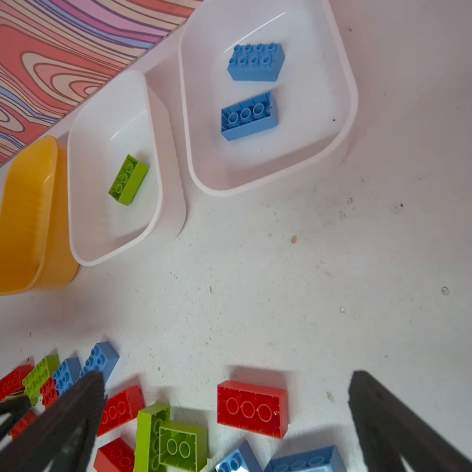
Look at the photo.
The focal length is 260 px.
### Should the lime green brick at [153, 417] go left or right if it is to be horizontally centred in this photo?
right

### Which way does the lime green brick at [153, 417] have to go in the picture to reach the blue brick at [255, 63]? Up or down?
up

### To place the blue brick at [255, 63] at the lime green brick at [153, 417], which direction across the image would it travel, left or right?
left

